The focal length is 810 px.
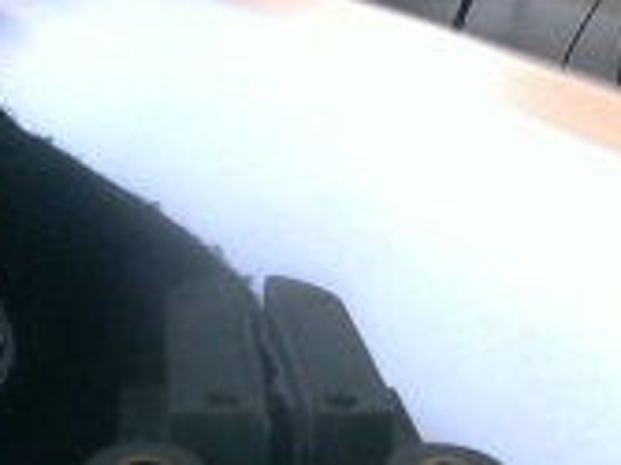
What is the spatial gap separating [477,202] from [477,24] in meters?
1.702

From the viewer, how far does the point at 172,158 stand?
444 mm

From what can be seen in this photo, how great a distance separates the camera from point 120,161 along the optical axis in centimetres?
43.8

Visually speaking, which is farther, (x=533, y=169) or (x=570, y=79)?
(x=570, y=79)

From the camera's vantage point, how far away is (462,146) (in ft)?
1.532

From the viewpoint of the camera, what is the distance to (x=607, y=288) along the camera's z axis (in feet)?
1.273

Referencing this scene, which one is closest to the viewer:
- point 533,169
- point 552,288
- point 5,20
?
point 552,288

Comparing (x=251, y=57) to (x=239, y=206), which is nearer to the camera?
(x=239, y=206)

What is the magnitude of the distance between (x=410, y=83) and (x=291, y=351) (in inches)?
17.26

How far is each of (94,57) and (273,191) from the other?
18.0 cm

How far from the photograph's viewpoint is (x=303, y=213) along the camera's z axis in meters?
0.414

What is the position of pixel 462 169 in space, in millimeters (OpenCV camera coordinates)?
(78, -33, 451)

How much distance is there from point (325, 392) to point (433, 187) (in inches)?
14.14

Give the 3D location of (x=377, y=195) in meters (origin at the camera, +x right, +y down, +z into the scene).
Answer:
(0.032, -0.018, 0.428)

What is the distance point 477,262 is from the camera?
39.5cm

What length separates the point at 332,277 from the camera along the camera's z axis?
381 mm

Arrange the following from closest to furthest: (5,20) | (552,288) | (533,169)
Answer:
(552,288) < (533,169) < (5,20)

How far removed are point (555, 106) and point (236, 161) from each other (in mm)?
218

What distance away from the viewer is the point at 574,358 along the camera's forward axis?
35.4 centimetres

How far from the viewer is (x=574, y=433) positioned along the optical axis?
324 mm

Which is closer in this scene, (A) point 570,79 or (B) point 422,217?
(B) point 422,217

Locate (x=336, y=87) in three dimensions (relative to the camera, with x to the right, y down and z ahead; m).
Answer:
(0.013, -0.087, 0.508)

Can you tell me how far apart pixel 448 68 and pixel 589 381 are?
28.2 cm
